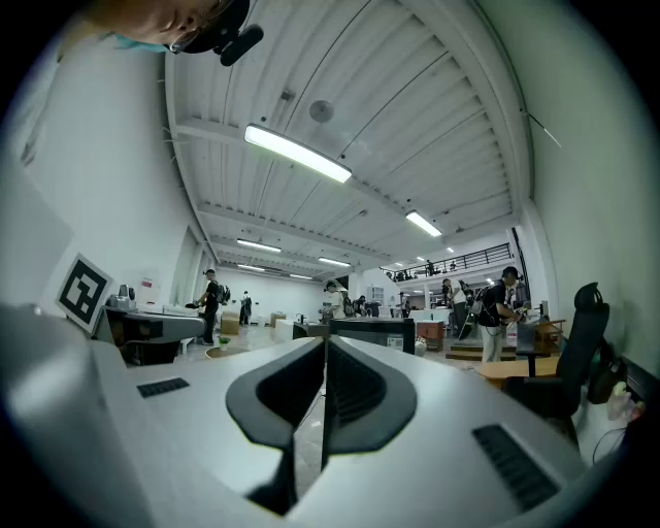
Which object lies further away from the lens, the spot at pixel 258,177 or the spot at pixel 288,294?
That's the spot at pixel 288,294.
distance camera the spot at pixel 246,208
In m, please. Roughly is fine.
2.9 m or so.
distance from the spot at pixel 359,210 to the spot at pixel 383,157 in m? Roughly is fine.
Roughly 1.2 m.
